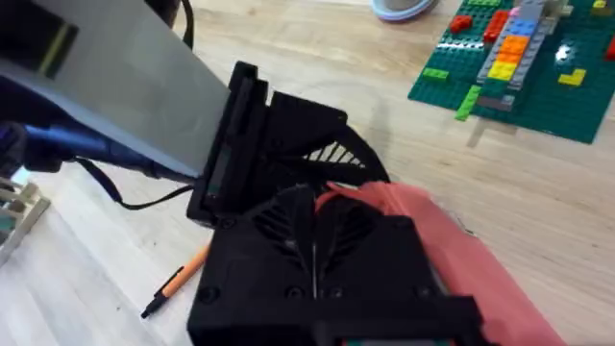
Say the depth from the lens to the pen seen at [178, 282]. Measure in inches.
approximately 14.6 inches
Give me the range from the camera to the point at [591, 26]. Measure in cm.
approximately 31.4 centimetres
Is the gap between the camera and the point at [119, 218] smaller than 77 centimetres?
yes
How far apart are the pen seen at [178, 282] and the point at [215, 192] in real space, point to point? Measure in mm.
approximately 227 millimetres
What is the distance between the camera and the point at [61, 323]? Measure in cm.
approximately 42.4 centimetres
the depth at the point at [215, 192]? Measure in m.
approximately 0.193 metres
